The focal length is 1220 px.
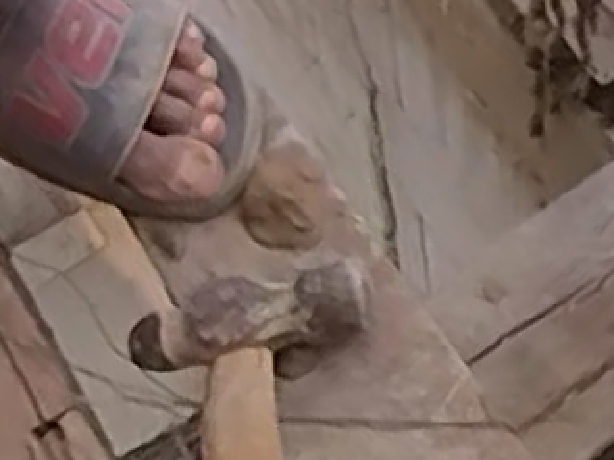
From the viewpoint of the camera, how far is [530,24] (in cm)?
77.1

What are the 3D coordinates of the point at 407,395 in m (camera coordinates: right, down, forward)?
(0.046, 0.074, 0.555)

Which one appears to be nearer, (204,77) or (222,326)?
(222,326)

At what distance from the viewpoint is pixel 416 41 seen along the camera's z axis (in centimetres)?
105.1

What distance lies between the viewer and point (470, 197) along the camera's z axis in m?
1.116

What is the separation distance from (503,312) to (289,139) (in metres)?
0.140

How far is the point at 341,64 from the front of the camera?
4.298 ft

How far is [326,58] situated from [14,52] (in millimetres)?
787

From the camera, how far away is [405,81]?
3.774ft

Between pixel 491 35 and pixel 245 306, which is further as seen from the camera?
pixel 491 35

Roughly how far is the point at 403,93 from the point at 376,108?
0.320ft

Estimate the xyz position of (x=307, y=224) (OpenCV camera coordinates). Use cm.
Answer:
(0.1, -0.3, 59.5)

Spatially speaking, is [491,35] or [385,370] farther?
[491,35]

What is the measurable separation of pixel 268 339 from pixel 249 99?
5.47 inches

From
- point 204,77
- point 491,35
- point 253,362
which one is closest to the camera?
point 253,362

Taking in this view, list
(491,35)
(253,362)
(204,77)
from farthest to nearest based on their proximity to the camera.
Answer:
(491,35), (204,77), (253,362)

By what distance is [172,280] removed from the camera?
23.69 inches

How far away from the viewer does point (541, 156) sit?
2.898ft

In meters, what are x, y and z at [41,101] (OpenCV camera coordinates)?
(-0.123, -0.061, 0.591)

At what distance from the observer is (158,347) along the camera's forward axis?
554 mm

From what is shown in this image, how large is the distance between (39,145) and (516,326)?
250mm

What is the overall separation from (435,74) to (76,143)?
501 millimetres

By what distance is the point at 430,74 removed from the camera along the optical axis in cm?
106.0
